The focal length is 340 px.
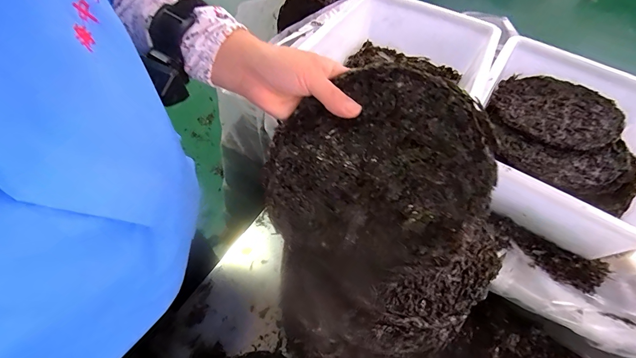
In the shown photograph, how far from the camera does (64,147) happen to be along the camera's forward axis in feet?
0.69

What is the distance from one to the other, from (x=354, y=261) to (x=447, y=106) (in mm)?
156

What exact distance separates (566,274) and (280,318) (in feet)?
1.43

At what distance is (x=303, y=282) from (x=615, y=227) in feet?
1.23

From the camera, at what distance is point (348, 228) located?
30.4cm

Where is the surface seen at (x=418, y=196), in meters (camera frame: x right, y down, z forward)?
(0.085, 0.015, 0.291)

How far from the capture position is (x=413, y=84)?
306 mm

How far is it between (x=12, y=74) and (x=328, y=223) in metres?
0.24

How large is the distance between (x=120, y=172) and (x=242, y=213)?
100.9 cm

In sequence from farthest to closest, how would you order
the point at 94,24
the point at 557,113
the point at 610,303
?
1. the point at 557,113
2. the point at 610,303
3. the point at 94,24

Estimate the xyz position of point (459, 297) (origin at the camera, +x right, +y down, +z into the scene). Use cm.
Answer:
(15.1, 12.6, 36.5)

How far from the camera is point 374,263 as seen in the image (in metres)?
0.30

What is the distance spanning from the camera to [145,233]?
0.27 metres

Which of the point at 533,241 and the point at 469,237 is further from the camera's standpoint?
the point at 533,241

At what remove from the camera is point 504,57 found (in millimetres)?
712

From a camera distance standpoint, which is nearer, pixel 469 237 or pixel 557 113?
pixel 469 237

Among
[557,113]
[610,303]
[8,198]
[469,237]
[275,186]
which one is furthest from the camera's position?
[557,113]

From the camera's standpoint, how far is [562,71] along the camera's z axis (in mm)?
650

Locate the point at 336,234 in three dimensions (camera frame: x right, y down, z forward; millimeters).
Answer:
(16, 50, 307)

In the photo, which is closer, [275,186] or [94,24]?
[94,24]

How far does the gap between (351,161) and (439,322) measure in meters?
0.19

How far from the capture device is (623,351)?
18.00 inches

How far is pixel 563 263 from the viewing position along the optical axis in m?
0.49
